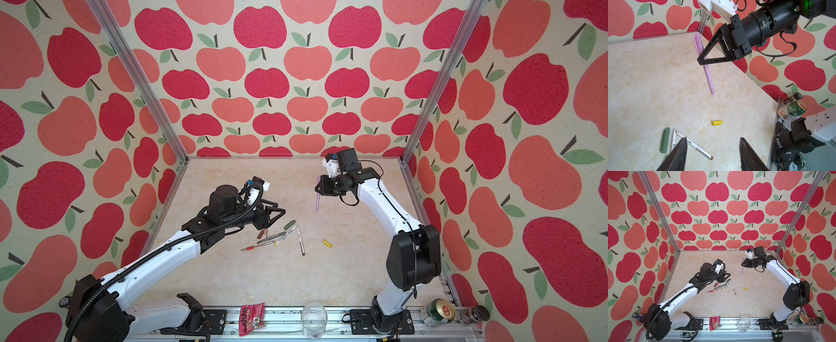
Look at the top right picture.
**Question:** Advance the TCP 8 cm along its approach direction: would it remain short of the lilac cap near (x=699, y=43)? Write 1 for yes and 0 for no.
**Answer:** 1

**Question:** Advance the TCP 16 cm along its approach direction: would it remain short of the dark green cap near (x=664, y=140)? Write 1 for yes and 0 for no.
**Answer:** 0

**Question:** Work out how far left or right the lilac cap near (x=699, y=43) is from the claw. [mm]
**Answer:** Left: 28 mm

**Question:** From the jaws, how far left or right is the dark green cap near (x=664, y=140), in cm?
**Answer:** Left: 12.8 cm

